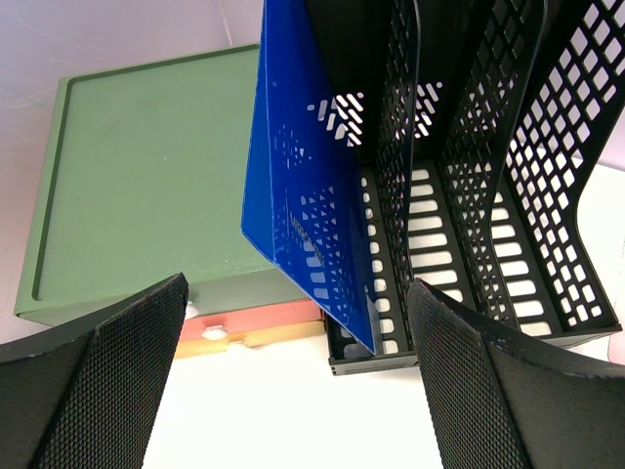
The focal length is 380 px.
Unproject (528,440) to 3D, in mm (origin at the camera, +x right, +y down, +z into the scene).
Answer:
(38, 36, 66)

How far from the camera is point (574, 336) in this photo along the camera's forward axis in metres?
0.326

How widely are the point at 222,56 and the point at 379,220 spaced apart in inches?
10.10

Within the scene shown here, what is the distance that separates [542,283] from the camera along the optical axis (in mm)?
415

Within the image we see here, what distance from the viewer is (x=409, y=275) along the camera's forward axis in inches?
14.63

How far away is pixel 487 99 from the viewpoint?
0.338m

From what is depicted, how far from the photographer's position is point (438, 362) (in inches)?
4.38

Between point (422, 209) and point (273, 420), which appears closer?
point (273, 420)

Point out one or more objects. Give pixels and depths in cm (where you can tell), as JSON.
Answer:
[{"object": "green box", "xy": [146, 186], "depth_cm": 26.6}, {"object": "blue folder", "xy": [312, 195]}]

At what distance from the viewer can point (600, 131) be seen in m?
0.317

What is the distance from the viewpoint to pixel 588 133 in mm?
339

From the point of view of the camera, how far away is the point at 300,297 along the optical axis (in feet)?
0.956

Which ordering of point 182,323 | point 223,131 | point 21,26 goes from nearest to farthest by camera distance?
point 182,323, point 223,131, point 21,26

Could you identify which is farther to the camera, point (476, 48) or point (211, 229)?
point (476, 48)

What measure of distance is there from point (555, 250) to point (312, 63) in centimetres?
32.2

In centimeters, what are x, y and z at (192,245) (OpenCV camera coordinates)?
(-7.5, 0.6, 24.3)

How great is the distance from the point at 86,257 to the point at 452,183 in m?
0.378

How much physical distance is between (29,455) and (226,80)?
28.4 cm
